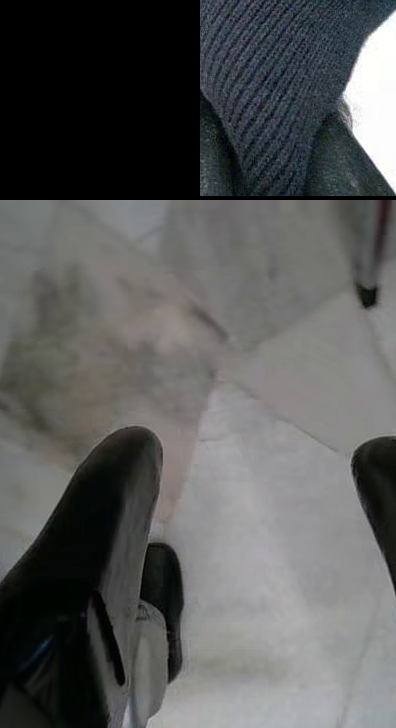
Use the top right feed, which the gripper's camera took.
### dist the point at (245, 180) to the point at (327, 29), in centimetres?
About 2.8 cm.

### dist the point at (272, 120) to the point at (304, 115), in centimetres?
About 0.5 cm.

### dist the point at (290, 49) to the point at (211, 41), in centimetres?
About 1.3 cm.

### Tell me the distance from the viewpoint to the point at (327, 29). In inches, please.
About 2.7 in.

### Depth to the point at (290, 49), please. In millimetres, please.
About 64 mm.

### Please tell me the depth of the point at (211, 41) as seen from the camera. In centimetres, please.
About 6.4 cm.

